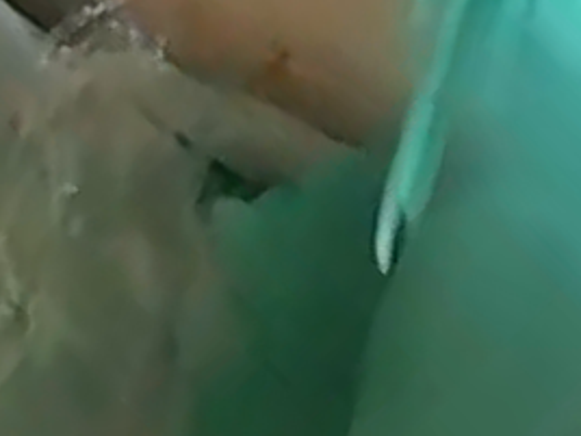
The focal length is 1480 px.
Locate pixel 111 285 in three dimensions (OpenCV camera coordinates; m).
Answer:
(-0.091, 0.034, 0.757)

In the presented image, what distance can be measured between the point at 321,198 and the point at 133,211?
0.142 m

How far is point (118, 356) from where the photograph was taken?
2.485 ft

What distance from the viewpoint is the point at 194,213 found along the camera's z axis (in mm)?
818

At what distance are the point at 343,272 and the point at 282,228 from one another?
43mm

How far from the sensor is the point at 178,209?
816 mm

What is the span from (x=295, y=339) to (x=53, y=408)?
147 millimetres

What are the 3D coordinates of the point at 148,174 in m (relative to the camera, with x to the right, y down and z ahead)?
(-0.078, -0.024, 0.812)

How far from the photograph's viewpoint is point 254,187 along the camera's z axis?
0.863 meters

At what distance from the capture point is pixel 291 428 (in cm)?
79.7

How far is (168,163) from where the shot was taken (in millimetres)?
821

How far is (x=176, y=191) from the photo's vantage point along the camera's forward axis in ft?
2.685

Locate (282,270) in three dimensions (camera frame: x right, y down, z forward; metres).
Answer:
(-0.004, 0.029, 0.835)

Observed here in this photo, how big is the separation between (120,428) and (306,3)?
0.919 ft

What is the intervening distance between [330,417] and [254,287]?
83 millimetres

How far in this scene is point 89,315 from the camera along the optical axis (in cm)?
75.0

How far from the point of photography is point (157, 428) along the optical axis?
0.757 m
